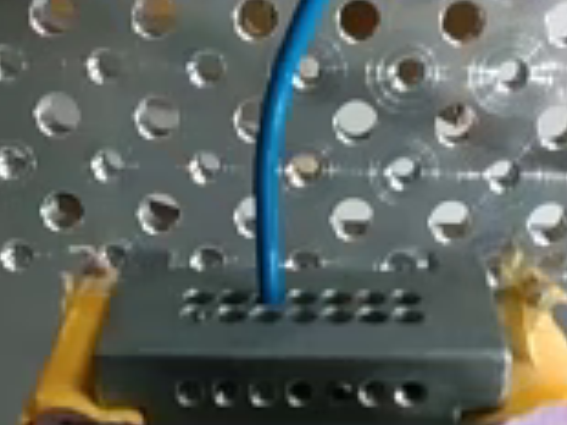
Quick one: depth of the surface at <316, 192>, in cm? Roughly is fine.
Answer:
22 centimetres.
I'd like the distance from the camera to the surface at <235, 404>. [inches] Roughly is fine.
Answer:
5 inches.
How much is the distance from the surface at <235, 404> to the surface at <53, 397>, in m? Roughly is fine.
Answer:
0.02 metres.
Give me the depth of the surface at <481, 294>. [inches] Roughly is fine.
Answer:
5 inches.
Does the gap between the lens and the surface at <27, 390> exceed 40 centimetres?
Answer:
No.
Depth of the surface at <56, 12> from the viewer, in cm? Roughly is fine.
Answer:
22 centimetres.
